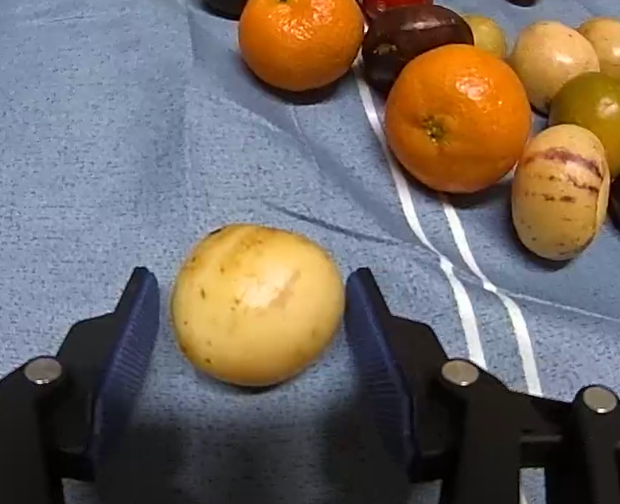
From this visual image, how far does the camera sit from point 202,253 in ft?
0.34

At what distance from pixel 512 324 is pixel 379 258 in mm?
42

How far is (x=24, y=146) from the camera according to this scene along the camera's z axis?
0.448 feet

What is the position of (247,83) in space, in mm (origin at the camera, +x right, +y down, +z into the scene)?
(-22, -59, 164)

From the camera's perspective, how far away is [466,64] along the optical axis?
128 mm

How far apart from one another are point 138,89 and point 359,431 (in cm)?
12.7

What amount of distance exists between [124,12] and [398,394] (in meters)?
0.17

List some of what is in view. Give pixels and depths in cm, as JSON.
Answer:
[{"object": "pale yellow round fruit", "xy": [256, 304], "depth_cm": 9.6}]

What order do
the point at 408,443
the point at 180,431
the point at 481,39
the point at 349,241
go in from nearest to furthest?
the point at 408,443 → the point at 180,431 → the point at 349,241 → the point at 481,39

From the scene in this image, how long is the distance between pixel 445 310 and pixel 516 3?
198 mm

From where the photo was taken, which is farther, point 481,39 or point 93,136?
point 481,39

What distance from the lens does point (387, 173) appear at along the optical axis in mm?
155

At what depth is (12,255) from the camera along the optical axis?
12.0 centimetres

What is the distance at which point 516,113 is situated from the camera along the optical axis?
5.08 inches

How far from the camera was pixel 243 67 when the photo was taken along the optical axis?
0.17 metres

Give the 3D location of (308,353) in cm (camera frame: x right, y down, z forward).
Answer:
(0.0, 2.2, 10.4)

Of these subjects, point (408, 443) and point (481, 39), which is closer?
point (408, 443)

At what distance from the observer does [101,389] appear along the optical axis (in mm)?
77
